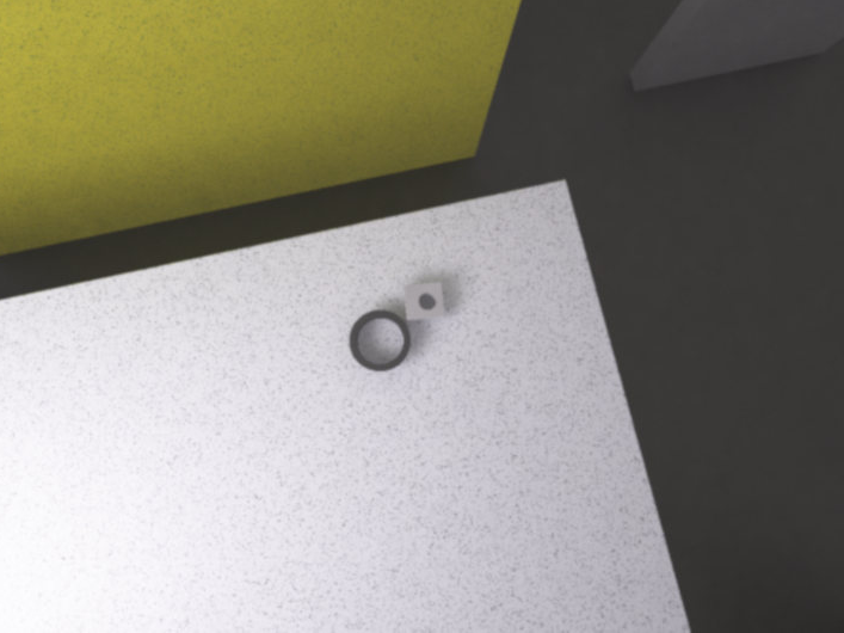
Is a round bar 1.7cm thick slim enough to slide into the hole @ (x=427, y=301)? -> yep
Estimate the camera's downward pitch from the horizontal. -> 83°
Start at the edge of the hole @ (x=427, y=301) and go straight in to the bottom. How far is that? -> 1.9cm
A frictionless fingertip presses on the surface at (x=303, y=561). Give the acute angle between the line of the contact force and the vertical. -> 0°
